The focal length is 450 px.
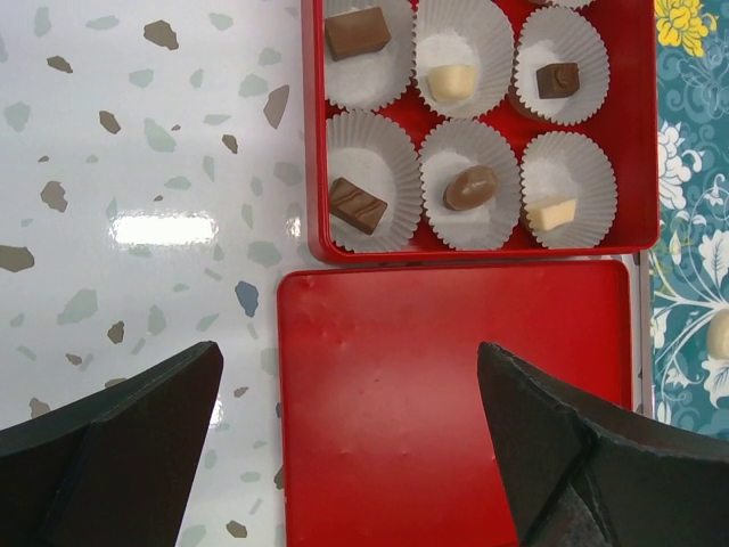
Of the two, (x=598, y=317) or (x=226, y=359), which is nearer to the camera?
(x=226, y=359)

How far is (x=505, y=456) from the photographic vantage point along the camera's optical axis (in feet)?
0.394

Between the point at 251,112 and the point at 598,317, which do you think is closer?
the point at 251,112

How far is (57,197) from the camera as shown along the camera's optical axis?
0.789ft

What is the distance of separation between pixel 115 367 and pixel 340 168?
0.568 feet

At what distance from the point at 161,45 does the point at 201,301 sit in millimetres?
149

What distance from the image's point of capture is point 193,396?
4.86 inches

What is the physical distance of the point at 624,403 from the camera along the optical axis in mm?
323

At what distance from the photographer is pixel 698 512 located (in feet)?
0.173

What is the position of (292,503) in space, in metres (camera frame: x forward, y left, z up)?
(0.271, 0.049, -0.139)

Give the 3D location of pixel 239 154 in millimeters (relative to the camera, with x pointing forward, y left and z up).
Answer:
(263, 78, 73)

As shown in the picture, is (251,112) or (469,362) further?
(469,362)

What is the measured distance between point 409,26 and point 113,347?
9.94 inches

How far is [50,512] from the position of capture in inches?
2.69

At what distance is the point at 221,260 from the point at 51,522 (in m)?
0.202

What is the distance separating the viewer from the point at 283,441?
0.268 m

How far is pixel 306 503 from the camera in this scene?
0.896ft

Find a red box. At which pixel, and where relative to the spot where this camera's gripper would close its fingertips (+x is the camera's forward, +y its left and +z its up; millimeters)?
(310,137), offset (91, 25, 100)

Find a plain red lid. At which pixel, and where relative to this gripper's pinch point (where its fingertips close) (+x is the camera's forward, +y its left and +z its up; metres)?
(456, 388), offset (0.148, -0.064, -0.049)
